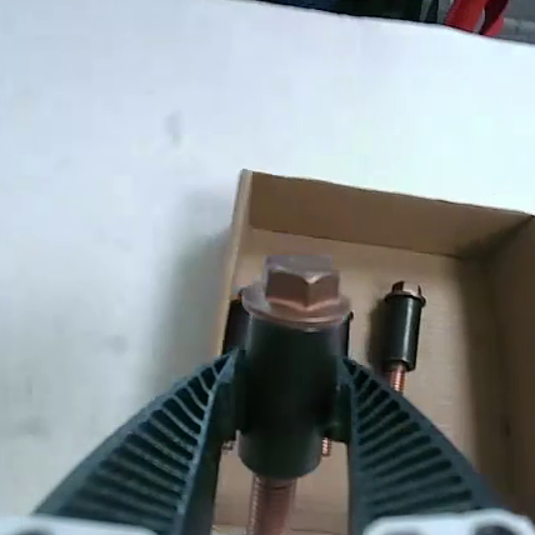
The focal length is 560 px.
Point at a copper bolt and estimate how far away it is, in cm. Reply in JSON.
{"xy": [271, 494], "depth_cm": 13.2}
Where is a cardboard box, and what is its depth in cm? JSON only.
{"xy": [490, 380], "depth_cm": 27.4}
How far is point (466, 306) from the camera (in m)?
0.291
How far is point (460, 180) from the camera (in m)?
0.337
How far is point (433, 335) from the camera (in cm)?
28.2
